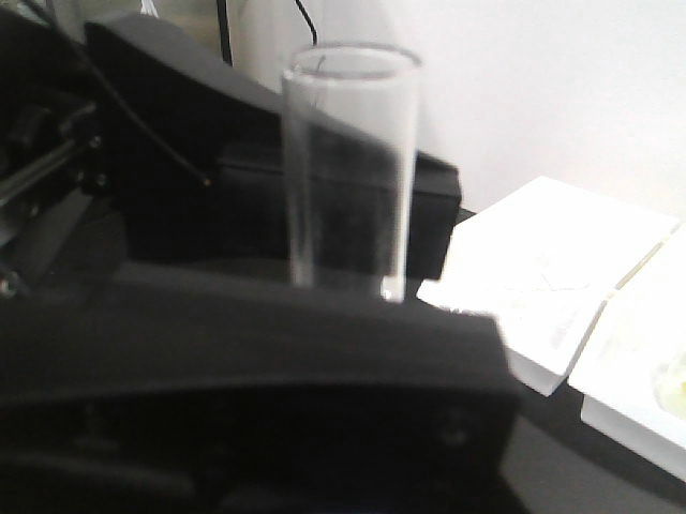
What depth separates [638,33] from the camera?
1.904ft

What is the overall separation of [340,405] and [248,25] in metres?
1.05

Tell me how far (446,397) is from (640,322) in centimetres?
51.0

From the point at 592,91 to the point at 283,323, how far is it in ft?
2.18

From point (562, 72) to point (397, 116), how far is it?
0.64 meters

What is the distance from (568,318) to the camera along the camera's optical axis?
0.57m

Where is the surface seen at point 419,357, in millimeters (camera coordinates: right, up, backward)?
(10, -16, -72)

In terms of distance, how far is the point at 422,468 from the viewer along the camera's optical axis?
0.07 meters

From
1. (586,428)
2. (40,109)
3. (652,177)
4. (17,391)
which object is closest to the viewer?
(17,391)

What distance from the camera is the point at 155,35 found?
5.61 inches

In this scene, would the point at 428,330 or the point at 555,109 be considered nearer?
the point at 428,330

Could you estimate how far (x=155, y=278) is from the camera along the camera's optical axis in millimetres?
82

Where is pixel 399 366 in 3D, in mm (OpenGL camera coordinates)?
(7, -17, -71)

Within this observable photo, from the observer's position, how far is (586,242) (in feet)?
2.07

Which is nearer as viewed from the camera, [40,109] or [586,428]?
[40,109]

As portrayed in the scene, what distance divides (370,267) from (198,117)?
0.06 metres

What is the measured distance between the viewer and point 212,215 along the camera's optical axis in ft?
0.46

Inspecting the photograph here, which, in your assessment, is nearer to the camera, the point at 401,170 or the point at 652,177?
the point at 401,170

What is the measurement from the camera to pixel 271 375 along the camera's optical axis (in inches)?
2.66

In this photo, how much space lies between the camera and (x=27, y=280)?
146 mm

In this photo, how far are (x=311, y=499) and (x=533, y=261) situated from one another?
24.04 inches

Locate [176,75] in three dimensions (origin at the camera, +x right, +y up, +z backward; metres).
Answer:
(-0.041, 0.041, -0.131)

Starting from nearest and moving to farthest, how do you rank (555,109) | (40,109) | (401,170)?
(401,170)
(40,109)
(555,109)
